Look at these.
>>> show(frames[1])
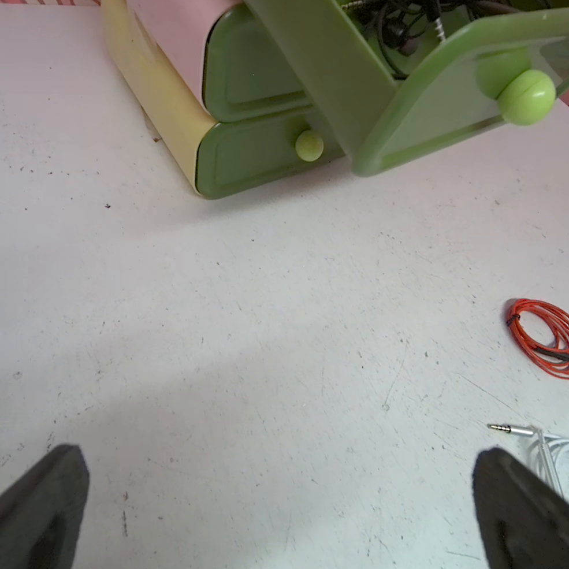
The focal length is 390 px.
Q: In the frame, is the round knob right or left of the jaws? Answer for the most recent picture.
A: right
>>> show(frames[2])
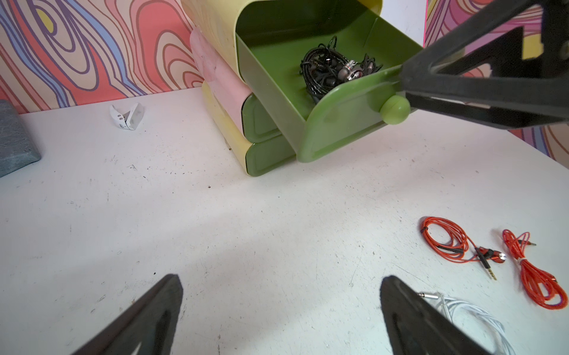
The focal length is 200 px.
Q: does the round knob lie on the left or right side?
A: right
